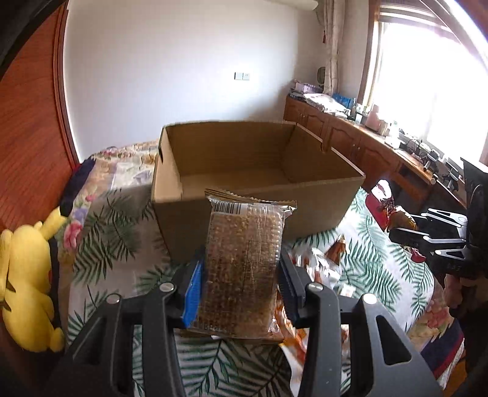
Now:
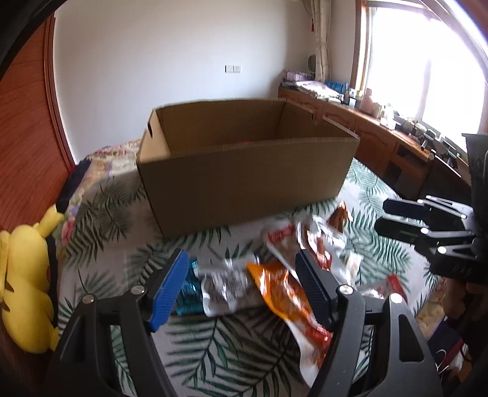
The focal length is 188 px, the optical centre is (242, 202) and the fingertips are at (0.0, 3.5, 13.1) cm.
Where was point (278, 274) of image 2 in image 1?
[277, 304]
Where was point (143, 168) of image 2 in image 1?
[157, 206]
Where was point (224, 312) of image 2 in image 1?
[227, 336]
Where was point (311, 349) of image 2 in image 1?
[301, 370]
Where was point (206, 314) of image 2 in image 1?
[211, 336]
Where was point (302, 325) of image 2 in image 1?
[294, 349]
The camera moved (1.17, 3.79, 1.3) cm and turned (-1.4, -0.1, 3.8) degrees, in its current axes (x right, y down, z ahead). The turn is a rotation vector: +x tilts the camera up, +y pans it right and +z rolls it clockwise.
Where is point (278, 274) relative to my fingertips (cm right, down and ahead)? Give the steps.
In image 1: (277, 304)
Lens distortion: too large to triangulate
Depth ≈ 19.4 cm
Right of the camera ≈ 4.0 cm
Down from the camera ≈ 7.9 cm
Offset = (right, down, depth) - fingertips = (4.0, 7.9, 19.4) - (0.0, 3.5, 13.1) = (4.0, 4.4, 6.3) cm
Would the fingertips close on that exact spot? no
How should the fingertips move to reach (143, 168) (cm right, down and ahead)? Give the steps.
In image 1: (157, 206)
Lens distortion: too large to triangulate
Depth ≈ 15.7 cm
Right of the camera ≈ -9.3 cm
Down from the camera ≈ -3.2 cm
Offset = (right, down, depth) - fingertips = (-9.3, -3.2, 15.7) - (0.0, 3.5, 13.1) = (-9.3, -6.7, 2.6) cm
Would the fingertips close on that exact spot? no
